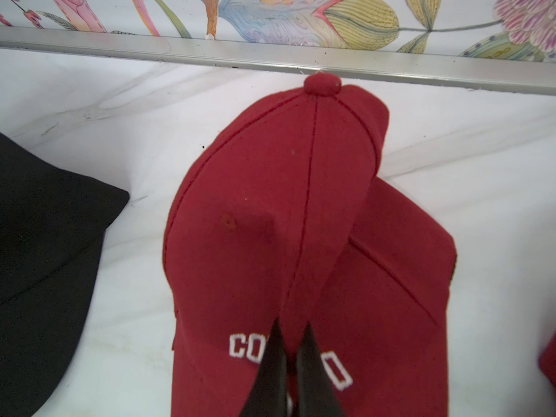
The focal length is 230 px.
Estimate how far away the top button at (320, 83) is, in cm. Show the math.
True span ≈ 1.5 cm
Opposite edges: (304, 83), (341, 85)
Span in the image = √((341 − 304)² + (85 − 83)²) = 37 px
Depth = focal length × true span / span in the image = 230 × 1.5 / 37 = 9.3 cm
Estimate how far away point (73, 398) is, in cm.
16.1
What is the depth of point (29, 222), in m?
0.14
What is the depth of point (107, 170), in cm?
20.0
